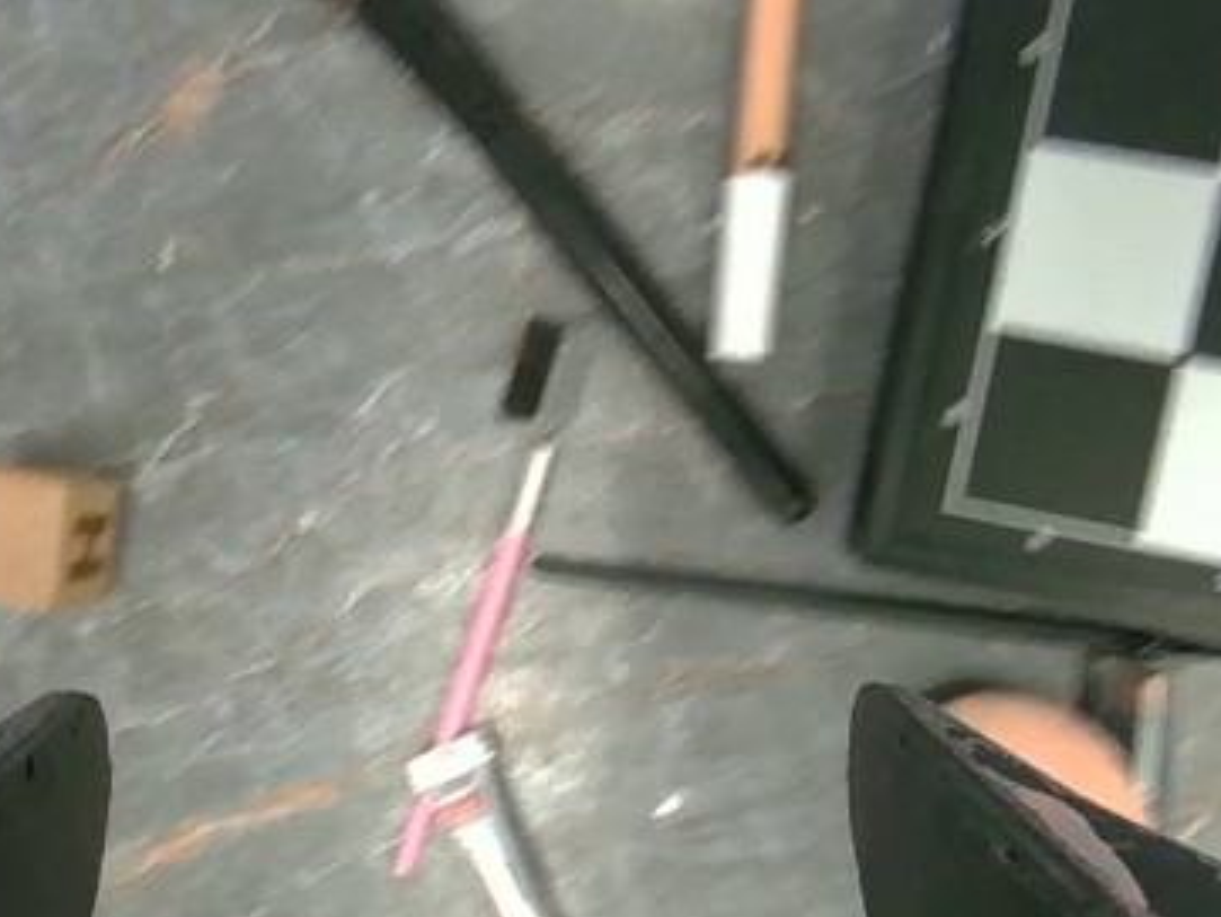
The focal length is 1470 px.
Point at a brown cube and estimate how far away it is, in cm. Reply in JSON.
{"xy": [28, 543], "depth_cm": 32.8}
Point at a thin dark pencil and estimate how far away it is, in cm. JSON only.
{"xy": [826, 600], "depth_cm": 32.4}
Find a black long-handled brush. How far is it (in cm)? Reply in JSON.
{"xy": [525, 133], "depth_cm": 32.3}
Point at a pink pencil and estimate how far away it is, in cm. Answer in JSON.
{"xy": [481, 658], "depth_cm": 33.7}
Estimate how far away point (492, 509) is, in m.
0.339
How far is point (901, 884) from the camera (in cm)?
12.8
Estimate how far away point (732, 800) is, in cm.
33.2
